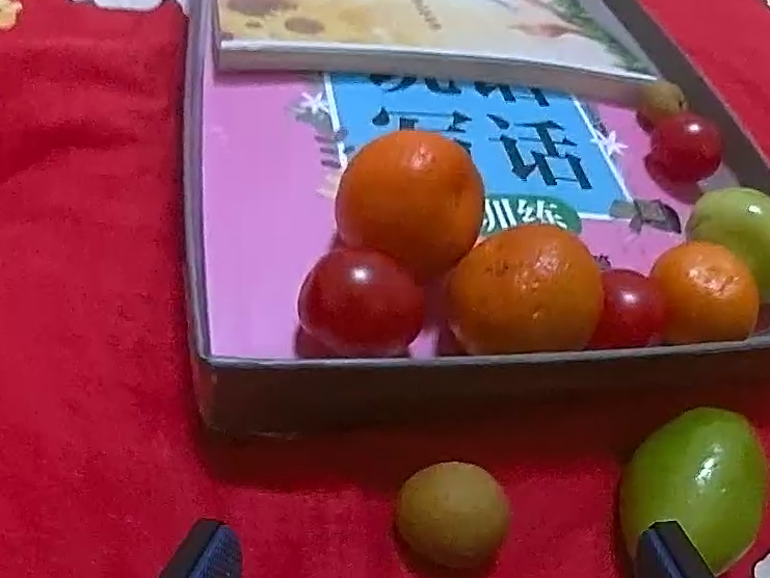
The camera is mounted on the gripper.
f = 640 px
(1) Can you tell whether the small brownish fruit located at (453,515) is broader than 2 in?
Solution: No.
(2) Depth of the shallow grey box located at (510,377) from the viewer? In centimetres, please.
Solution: That's 15.5 cm.
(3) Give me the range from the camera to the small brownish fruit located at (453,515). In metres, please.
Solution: It's about 0.145 m away.
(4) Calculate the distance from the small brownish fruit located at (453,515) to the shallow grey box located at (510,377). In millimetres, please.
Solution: Looks like 36 mm.
